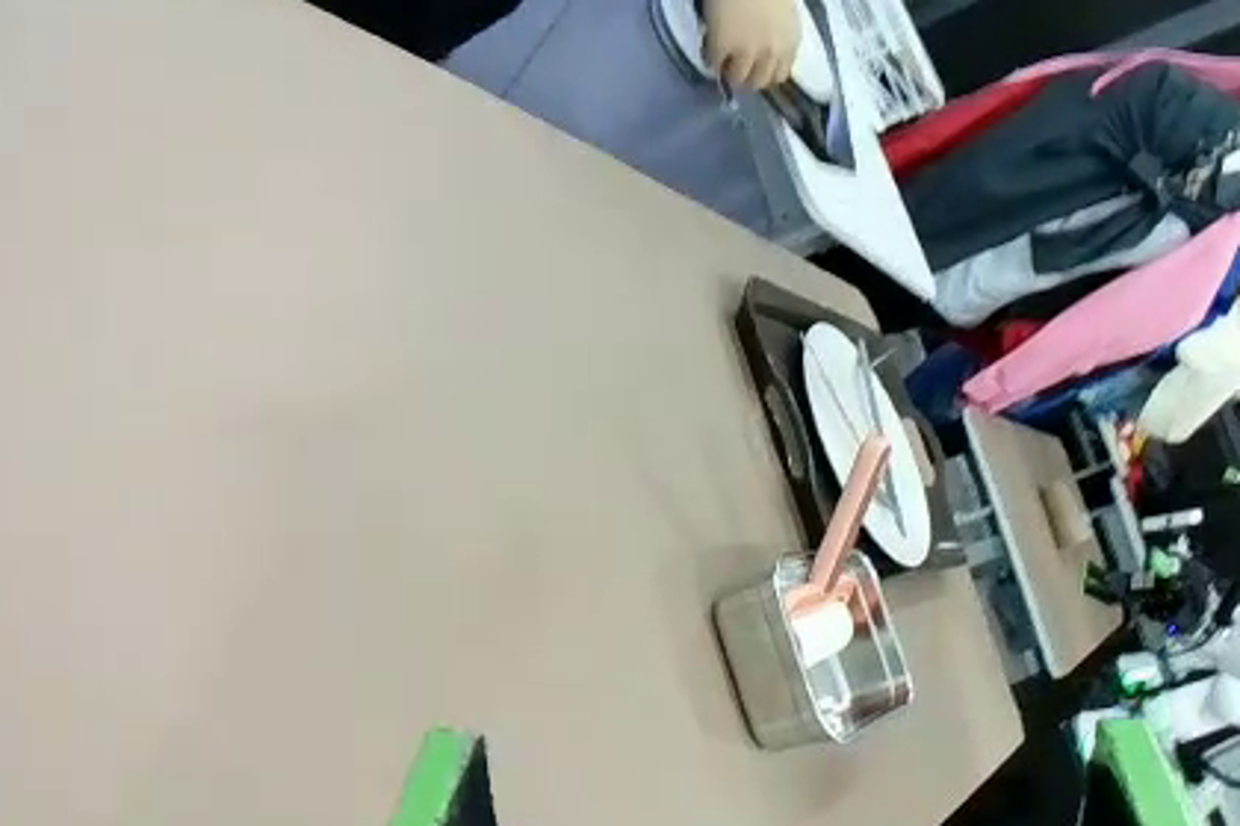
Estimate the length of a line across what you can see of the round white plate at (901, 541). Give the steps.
True span ≈ 25.5 cm
Opposite edges: (809, 330), (923, 557)
Span in the image = sqrt((923 - 809)^2 + (557 - 330)^2) = 254 px
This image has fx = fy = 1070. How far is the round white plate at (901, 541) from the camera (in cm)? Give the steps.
Depth = focal length * true span / span in the image = 1070 * 25.5 / 254 = 107.4 cm
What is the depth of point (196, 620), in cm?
34.6
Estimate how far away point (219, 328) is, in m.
0.405
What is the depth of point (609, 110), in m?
2.979
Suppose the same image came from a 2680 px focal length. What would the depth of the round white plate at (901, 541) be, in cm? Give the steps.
Depth = focal length * true span / span in the image = 2680 * 25.5 / 254 = 269.1 cm
